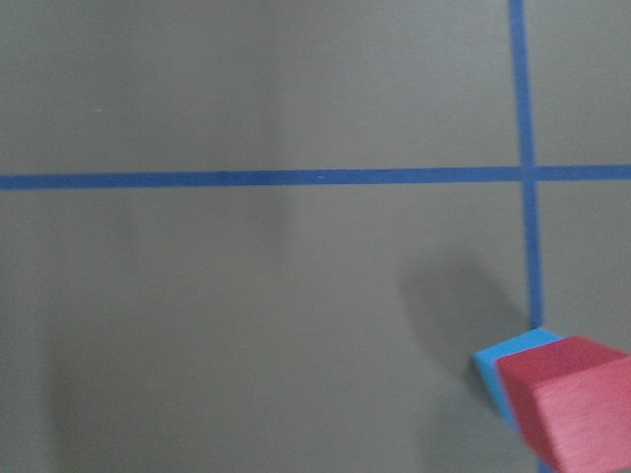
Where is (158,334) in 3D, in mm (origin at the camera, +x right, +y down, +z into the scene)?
(-107, 66, 313)

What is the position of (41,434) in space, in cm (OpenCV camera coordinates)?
(-18.8, 13.5, 31.3)

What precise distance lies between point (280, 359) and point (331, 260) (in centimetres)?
7.6

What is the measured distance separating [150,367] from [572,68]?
35.2cm

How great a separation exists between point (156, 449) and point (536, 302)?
0.913 feet

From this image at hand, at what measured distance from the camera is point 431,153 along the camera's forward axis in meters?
0.311

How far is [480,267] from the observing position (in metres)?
0.310

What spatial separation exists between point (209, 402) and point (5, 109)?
0.811 feet

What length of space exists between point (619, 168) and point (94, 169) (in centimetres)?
35.8

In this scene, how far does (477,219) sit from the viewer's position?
310 millimetres

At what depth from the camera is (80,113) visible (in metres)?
0.315

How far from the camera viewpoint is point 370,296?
312 millimetres

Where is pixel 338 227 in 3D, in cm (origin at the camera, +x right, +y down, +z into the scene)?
(1.6, -0.8, 31.2)

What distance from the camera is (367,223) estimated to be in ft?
1.023

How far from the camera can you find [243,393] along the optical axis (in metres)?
0.313

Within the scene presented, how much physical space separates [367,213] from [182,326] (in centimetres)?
14.8

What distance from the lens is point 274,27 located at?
0.312 meters

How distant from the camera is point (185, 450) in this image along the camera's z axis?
1.028 feet
